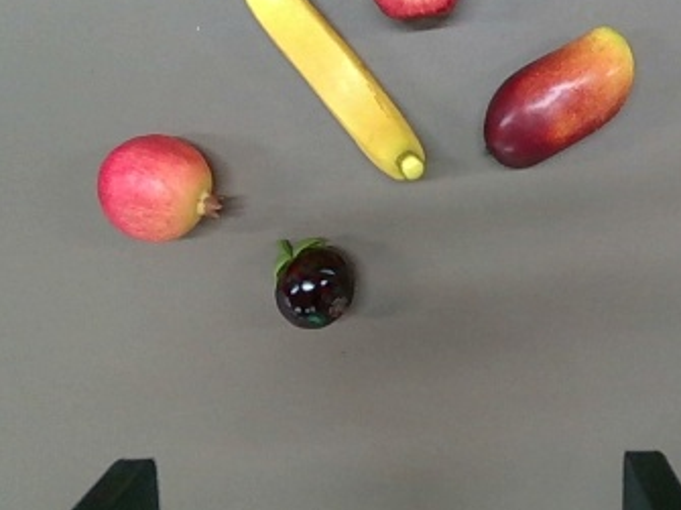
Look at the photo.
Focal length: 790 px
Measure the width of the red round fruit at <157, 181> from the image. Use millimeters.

77

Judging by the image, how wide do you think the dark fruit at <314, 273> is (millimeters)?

56

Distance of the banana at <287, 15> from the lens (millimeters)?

544

